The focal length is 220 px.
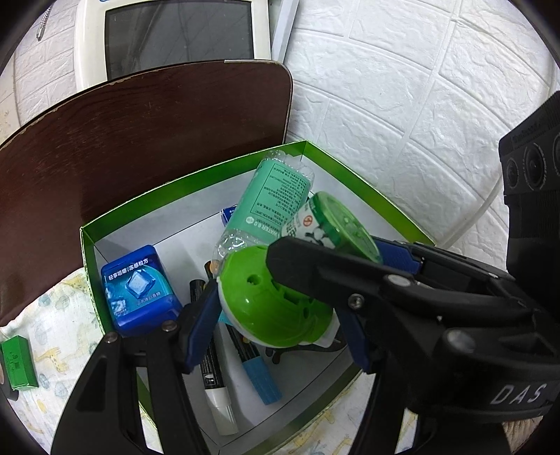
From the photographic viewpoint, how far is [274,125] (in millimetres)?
229

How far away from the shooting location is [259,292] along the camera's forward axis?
0.092 metres

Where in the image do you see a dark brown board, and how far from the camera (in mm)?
(139, 139), 132 mm

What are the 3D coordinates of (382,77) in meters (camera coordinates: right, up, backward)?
(0.100, 0.149, -0.154)

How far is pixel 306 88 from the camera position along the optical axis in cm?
22.2

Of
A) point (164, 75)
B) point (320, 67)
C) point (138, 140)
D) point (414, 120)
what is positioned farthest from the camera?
point (320, 67)

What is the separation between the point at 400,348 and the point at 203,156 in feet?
0.683

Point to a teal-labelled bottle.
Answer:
(273, 199)

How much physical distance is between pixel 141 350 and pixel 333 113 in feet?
0.871

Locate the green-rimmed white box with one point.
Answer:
[368,189]

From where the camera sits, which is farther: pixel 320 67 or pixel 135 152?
pixel 320 67

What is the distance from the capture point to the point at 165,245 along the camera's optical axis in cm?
20.2

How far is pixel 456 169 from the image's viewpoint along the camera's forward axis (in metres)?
0.146

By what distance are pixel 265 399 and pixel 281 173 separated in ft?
0.595

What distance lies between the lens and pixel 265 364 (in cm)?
15.3

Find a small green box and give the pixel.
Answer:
(15, 364)

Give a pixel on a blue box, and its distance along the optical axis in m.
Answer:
(137, 290), 0.118 m

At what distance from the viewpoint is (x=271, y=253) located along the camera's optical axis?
79mm

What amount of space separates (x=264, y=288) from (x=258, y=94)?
0.186 metres

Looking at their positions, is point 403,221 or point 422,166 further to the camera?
point 403,221

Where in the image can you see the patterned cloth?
[52,350]

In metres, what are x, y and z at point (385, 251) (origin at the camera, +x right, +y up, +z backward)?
(0.056, -0.012, -0.104)

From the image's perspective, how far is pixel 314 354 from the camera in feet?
0.538
